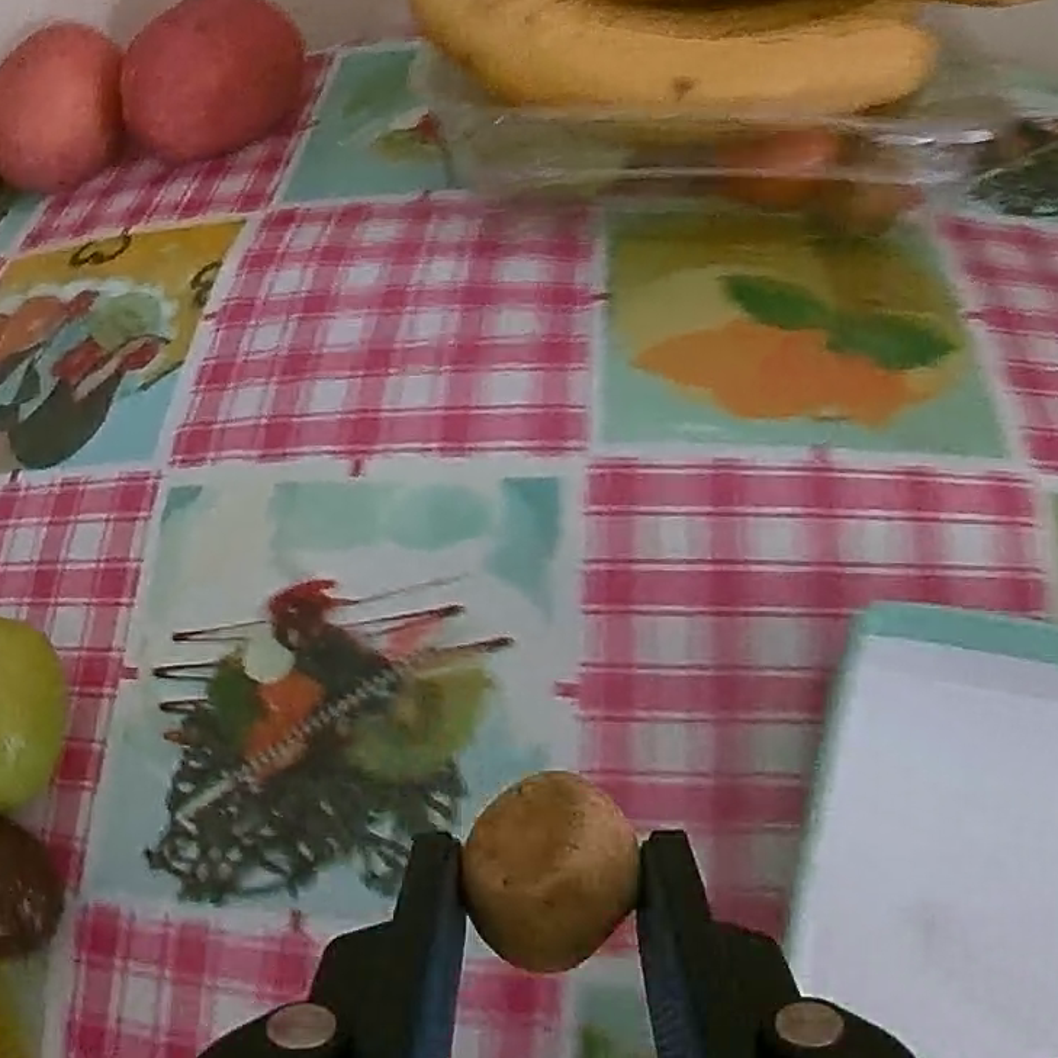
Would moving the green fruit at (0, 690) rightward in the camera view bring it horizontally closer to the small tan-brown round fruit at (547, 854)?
yes
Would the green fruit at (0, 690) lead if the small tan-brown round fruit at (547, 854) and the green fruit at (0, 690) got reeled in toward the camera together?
no
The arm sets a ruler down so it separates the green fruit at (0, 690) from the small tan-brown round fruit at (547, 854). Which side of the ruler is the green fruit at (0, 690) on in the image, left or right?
left
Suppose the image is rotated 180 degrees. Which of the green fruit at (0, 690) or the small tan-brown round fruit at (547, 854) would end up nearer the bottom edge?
the green fruit
